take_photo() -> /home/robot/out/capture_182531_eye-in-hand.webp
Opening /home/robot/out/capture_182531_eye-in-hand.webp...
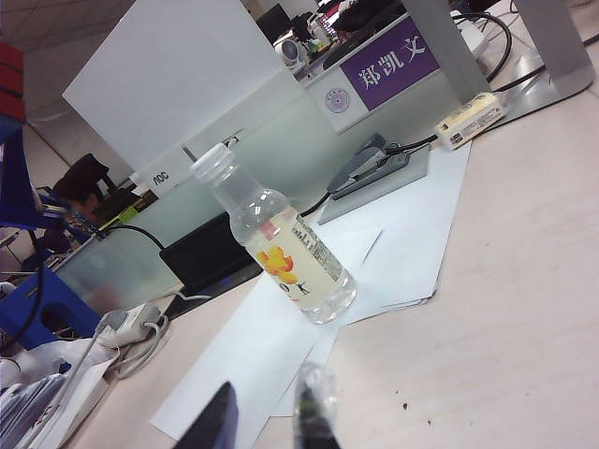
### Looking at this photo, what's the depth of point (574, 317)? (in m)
0.265

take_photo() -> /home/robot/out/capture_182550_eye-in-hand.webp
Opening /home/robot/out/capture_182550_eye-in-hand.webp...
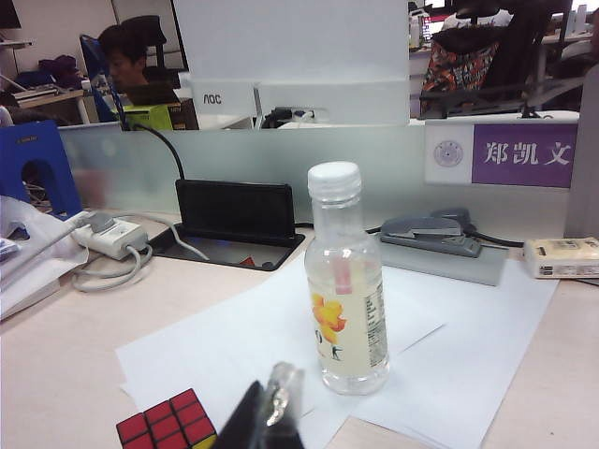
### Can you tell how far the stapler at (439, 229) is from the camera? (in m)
0.574

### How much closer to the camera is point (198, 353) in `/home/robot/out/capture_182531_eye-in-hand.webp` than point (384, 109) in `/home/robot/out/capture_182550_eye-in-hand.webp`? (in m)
0.141

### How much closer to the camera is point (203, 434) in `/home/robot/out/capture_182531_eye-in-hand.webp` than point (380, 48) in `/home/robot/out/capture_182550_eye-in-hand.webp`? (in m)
0.601

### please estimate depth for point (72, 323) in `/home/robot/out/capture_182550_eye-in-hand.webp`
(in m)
0.537

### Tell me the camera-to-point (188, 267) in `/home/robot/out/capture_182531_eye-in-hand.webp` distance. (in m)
0.819

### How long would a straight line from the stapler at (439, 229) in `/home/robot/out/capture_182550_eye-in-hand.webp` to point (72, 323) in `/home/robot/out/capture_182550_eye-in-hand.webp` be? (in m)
0.488

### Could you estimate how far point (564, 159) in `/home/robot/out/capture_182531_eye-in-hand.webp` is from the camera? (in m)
0.395

